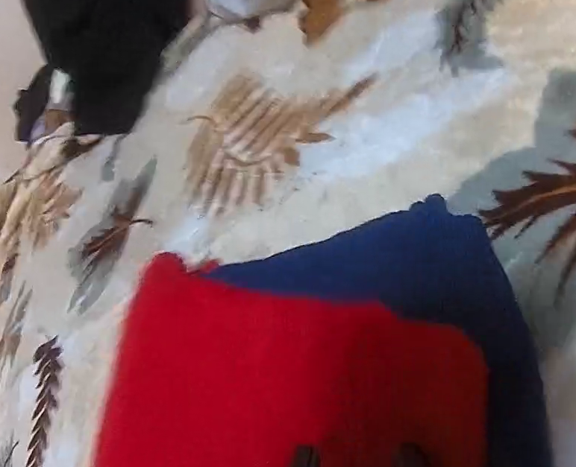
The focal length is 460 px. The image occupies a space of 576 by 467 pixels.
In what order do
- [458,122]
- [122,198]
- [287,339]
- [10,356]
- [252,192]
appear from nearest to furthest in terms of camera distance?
[287,339]
[458,122]
[252,192]
[122,198]
[10,356]

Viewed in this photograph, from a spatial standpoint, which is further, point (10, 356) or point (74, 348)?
point (10, 356)

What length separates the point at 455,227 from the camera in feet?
0.522

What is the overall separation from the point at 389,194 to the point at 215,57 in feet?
0.954

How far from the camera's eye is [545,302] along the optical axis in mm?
140

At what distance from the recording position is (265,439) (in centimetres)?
13.6

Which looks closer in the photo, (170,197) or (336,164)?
(336,164)

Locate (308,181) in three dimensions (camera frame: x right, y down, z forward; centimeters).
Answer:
(1.1, -2.9, 25.3)

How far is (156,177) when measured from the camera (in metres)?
0.395

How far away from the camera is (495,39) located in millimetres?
213

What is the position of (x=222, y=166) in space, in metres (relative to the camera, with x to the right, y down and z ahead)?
(-0.047, -0.049, 0.326)

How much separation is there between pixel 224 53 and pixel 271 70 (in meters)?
0.101

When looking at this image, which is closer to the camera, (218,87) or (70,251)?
(218,87)

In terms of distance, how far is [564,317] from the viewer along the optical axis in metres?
0.133

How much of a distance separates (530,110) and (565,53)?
0.137ft

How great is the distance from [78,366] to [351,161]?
27.9cm

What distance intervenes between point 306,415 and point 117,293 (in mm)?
260

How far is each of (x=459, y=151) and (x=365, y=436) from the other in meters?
0.136

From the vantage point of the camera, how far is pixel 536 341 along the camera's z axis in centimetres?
13.6

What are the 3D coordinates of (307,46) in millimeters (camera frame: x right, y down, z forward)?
(11, -141, 321)

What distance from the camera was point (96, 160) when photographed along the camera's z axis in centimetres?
53.0

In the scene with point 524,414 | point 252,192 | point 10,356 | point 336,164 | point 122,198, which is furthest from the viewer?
point 10,356

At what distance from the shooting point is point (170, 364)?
18.1 cm
